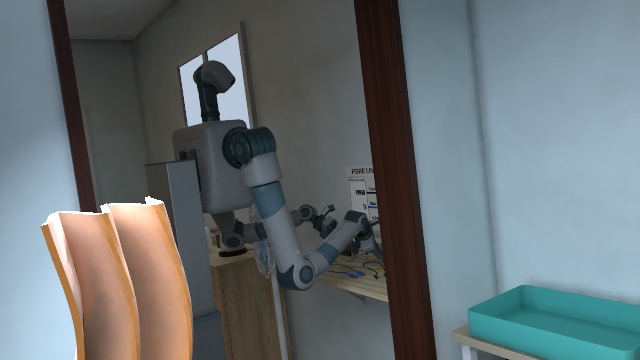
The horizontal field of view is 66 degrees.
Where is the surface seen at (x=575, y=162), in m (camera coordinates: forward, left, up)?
(1.474, -0.762, 0.052)

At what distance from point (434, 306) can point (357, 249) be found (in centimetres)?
47.5

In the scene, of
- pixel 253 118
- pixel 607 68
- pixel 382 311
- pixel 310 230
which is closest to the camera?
pixel 607 68

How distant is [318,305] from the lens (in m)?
2.800

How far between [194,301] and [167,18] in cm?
322.1

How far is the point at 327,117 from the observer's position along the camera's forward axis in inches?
97.20

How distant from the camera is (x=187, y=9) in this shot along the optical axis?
3.742 m

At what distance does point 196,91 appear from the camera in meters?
3.799

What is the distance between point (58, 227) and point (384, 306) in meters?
2.070

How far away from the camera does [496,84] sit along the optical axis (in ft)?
5.431

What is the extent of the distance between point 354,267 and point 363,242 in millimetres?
300

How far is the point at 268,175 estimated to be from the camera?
148.4 centimetres

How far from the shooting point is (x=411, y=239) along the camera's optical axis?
5.087ft

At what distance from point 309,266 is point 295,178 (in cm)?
127.9

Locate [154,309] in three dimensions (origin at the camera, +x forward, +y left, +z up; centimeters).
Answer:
(39.8, 13.3, -10.4)

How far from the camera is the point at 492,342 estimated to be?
141.9cm

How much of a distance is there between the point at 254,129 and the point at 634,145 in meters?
1.066

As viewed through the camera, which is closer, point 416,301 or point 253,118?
point 416,301

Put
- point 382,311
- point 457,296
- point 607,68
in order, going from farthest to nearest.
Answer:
point 382,311 → point 457,296 → point 607,68

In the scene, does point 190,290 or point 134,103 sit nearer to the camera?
point 190,290

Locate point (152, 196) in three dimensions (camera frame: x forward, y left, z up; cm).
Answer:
(163.9, 55.6, -5.5)

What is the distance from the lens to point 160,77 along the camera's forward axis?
4487 mm

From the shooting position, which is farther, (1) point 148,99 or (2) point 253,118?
(1) point 148,99
